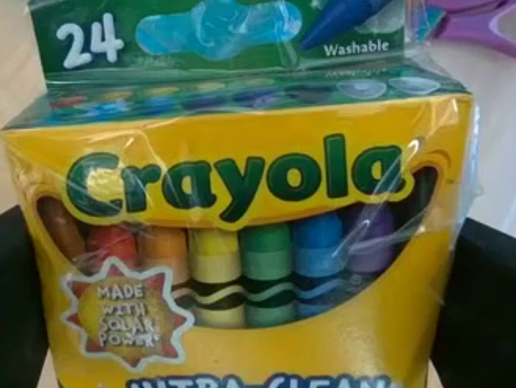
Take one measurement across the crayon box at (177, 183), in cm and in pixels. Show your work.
Real size ≈ 6.6 cm
Edges: (14, 183), (466, 183)
Apparent size = 466 - 14 = 452 px
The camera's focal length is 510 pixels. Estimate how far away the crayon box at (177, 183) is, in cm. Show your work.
Distance from the camera = focal length * real size / apparent size = 510 * 6.6 / 452 = 7.4 cm
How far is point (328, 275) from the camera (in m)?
0.075
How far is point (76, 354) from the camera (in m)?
0.083
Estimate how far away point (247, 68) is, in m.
0.086
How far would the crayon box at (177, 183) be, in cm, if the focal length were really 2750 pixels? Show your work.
Distance from the camera = focal length * real size / apparent size = 2750 * 6.6 / 452 = 40.2 cm
